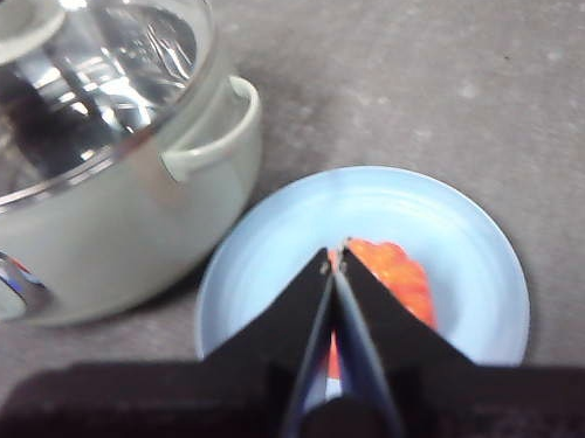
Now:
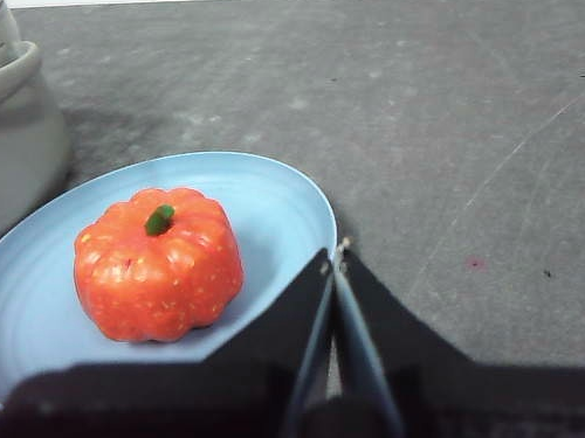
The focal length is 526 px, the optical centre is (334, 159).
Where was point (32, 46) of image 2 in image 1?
[252, 92]
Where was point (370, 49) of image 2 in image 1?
[547, 14]
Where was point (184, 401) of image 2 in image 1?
on the gripper
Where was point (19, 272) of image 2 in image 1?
[236, 276]
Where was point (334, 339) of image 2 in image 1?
on the gripper
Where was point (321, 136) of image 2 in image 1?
[495, 141]
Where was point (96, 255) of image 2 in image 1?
hidden
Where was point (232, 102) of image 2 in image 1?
[398, 77]
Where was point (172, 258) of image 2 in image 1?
hidden
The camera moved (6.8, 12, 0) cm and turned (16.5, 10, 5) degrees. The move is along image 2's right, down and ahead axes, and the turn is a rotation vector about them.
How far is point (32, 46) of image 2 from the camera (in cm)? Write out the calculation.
Match in image 1: (252, 92)
Lens distortion: small
Without the rotation = (252, 92) rotated by (-16.5, -10, -5) degrees = (154, 257)
Shift in y = 257 - 46 = 211 px
Pixels from centre = 257 - 159 = 98 px
Depth = (focal length * move down - pixels from centre * move ahead) / shift = (526 * 12 - 98 * 0) / 211 = (6312 - 0) / 211 = 6312 / 211 = 29.9 cm
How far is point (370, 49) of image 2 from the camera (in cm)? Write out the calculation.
Match in image 1: (547, 14)
Lens distortion: small
Without the rotation = (547, 14) rotated by (-16.5, -10, -5) degrees = (434, 160)
Shift in y = 160 - 49 = 111 px
Pixels from centre = 160 - 159 = 1 px
Depth = (focal length * move down - pixels from centre * move ahead) / shift = (526 * 12 - 1 * 0) / 111 = (6312 - 0) / 111 = 6312 / 111 = 56.9 cm
